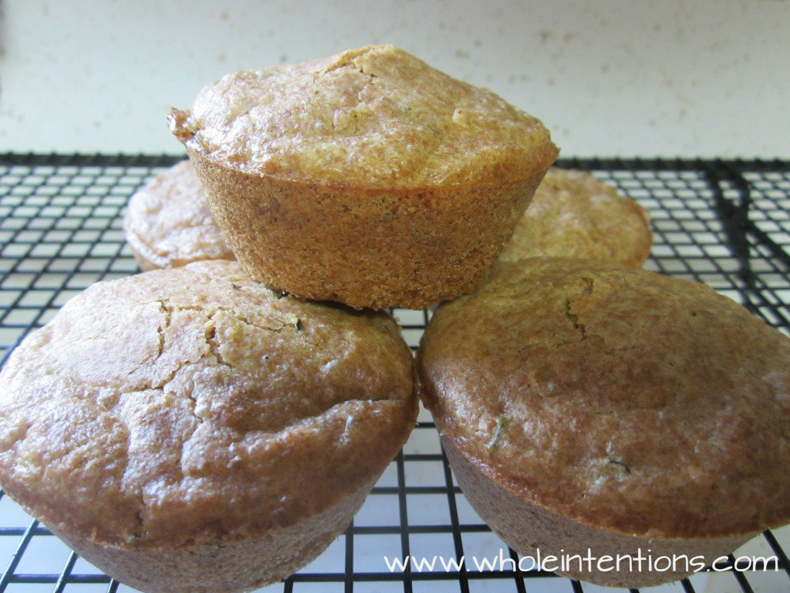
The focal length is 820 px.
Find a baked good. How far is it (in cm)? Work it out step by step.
Position in the image: (362, 174)
Endpoints: (189, 153), (530, 194)
Apparent size = sqrt((530 - 189)^2 + (194 - 153)^2) = 343 px
Actual size ≈ 6.7 cm
Distance from the camera = focal length * actual size / apparent size = 820 * 6.7 / 343 = 16.0 cm
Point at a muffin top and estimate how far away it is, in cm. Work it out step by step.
Position in the image: (362, 124)
Endpoints: (173, 111), (549, 137)
Apparent size = sqrt((549 - 173)^2 + (137 - 111)^2) = 377 px
Actual size ≈ 7.3 cm
Distance from the camera = focal length * actual size / apparent size = 820 * 7.3 / 377 = 15.9 cm
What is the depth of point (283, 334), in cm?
16.0
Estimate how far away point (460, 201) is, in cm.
15.5
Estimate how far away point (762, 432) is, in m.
0.148
